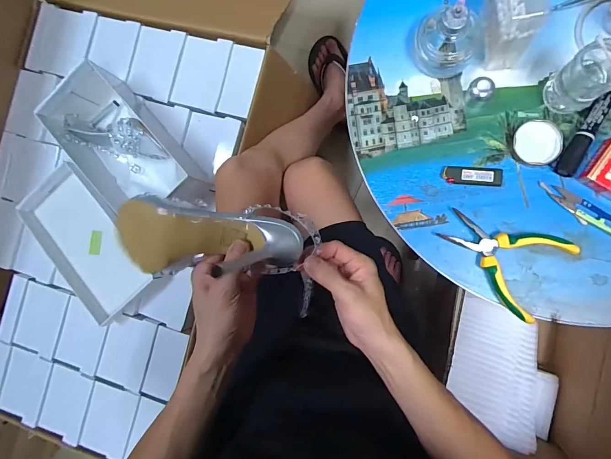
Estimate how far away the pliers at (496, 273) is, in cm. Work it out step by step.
Edges: (436, 233), (580, 253)
Actual size parallel to the image plane ≈ 17.2 cm
Apparent size = √((580 − 436)² + (253 − 233)²) = 145 px
Focal length ≈ 350 px
Depth = focal length × actual size ÷ apparent size = 350 × 17.2 ÷ 145 = 41.5 cm
